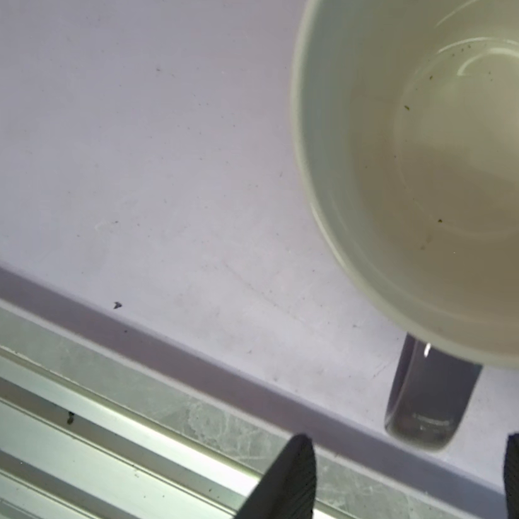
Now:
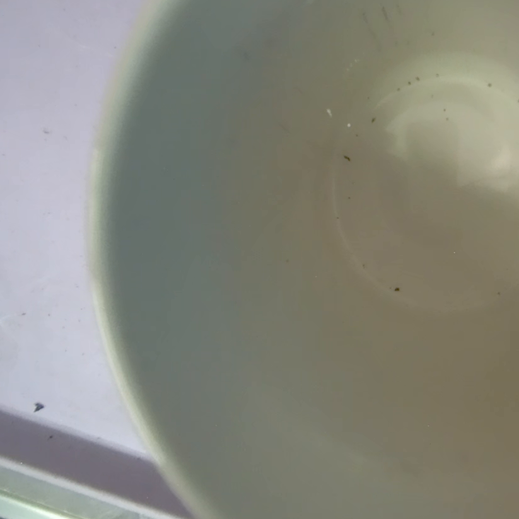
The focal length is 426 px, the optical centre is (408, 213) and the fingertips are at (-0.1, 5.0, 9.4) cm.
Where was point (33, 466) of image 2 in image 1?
[111, 351]
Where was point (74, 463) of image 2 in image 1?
[146, 353]
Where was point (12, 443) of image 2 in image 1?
[96, 331]
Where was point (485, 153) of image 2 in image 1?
out of view
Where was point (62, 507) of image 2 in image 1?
[122, 403]
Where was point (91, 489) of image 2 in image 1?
[159, 374]
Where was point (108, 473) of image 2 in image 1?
[174, 364]
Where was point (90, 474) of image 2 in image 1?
[159, 363]
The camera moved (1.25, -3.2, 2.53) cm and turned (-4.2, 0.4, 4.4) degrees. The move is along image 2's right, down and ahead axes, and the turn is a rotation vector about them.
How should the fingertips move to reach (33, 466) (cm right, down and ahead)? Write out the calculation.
In image 1: (111, 351)
Lens distortion: small
Without the rotation = (111, 351) rotated by (4.2, -0.4, -4.4) degrees = (123, 340)
Disparity in y = 340 - 466 = -126 px
Pixels from centre = 340 - 213 = 127 px
Depth = (focal length * move down - pixels from centre * move ahead) / disparity = (426 * (-3.2) - 127 * 2.53) / (-126) = (-1363.2 - 321.31) / (-126) = -1684.51 / (-126) = 13.4 cm
Right of the camera ~ -11.9 cm
Down from the camera ~ 7.5 cm
From the fingertips = (right, down, depth) - fingertips = (-11.9, 7.5, 13.4) - (-0.1, 5.0, 9.4) = (-11.8, 2.5, 4.0) cm
Between the fingers? no
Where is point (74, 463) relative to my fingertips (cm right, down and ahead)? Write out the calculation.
In image 1: (146, 353)
Lens distortion: small
Without the rotation = (146, 353) rotated by (4.2, -0.4, -4.4) degrees = (158, 339)
Disparity in y = 339 - 463 = -124 px
Pixels from centre = 339 - 213 = 126 px
Depth = (focal length * move down - pixels from centre * move ahead) / disparity = (426 * (-3.2) - 126 * 2.53) / (-124) = (-1363.2 - 318.78) / (-124) = -1681.98 / (-124) = 13.6 cm
Right of the camera ~ -10.7 cm
Down from the camera ~ 7.6 cm
From the fingertips = (right, down, depth) - fingertips = (-10.7, 7.6, 13.6) - (-0.1, 5.0, 9.4) = (-10.6, 2.6, 4.2) cm
Between the fingers? no
